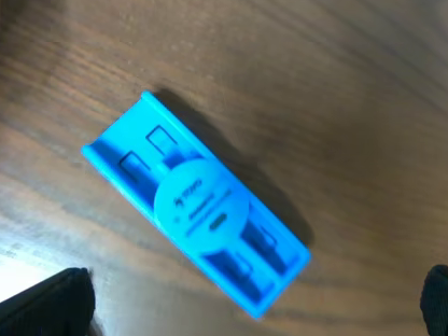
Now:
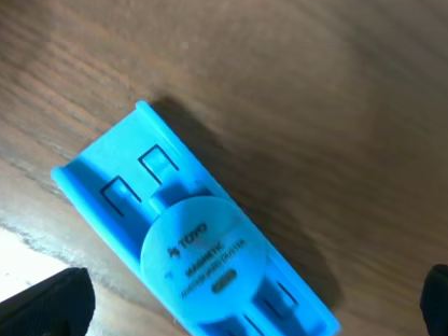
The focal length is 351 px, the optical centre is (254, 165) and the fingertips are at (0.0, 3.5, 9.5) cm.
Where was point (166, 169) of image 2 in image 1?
[167, 144]
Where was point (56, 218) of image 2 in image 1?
[85, 188]
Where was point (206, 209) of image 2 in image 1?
[200, 169]
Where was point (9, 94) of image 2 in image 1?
[41, 94]
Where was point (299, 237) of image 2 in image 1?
[276, 192]
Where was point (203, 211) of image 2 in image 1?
[198, 170]
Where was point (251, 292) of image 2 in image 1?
[239, 230]
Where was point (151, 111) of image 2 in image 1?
[153, 98]
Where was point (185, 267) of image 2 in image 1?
[188, 212]
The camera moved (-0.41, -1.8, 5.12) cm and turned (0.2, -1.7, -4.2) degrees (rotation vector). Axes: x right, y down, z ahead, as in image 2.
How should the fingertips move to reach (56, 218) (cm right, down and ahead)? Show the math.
In image 1: (85, 188)
Lens distortion: small
Without the rotation = (85, 188) rotated by (-0.2, 1.7, 4.2) degrees = (96, 177)
Disparity in y = 177 - 218 = -41 px
Pixels from centre = 177 - 165 = 12 px
Depth = (focal length · move down - pixels from centre · move ahead) / disparity = (351 · (-1.8) - 12 · 5.12) / (-41) = (-631.8 - 61.44) / (-41) = -693.24 / (-41) = 16.9 cm
Right of the camera = (x - centre x) · depth / focal length = (56 - 254) · 16.9 / 351 = -9.5 cm
Down from the camera = (y - centre y) · depth / focal length = (218 - 165) · 16.9 / 351 = 2.6 cm
Offset = (right, down, depth) - fingertips = (-9.5, 2.6, 16.9) - (0.0, 3.5, 9.5) = (-9.5, -0.9, 7.4) cm
Between the fingers? no
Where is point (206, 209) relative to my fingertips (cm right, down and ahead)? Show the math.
In image 1: (200, 169)
Lens distortion: small
Without the rotation = (200, 169) rotated by (-0.2, 1.7, 4.2) degrees = (210, 167)
Disparity in y = 167 - 209 = -42 px
Pixels from centre = 167 - 165 = 2 px
Depth = (focal length · move down - pixels from centre · move ahead) / disparity = (351 · (-1.8) - 2 · 5.12) / (-42) = (-631.8 - 10.24) / (-42) = -642.04 / (-42) = 15.3 cm
Right of the camera = (x - centre x) · depth / focal length = (206 - 254) · 15.3 / 351 = -2.1 cm
Down from the camera = (y - centre y) · depth / focal length = (209 - 165) · 15.3 / 351 = 1.9 cm
Offset = (right, down, depth) - fingertips = (-2.1, 1.9, 15.3) - (0.0, 3.5, 9.5) = (-2.1, -1.6, 5.8) cm
Between the fingers? no
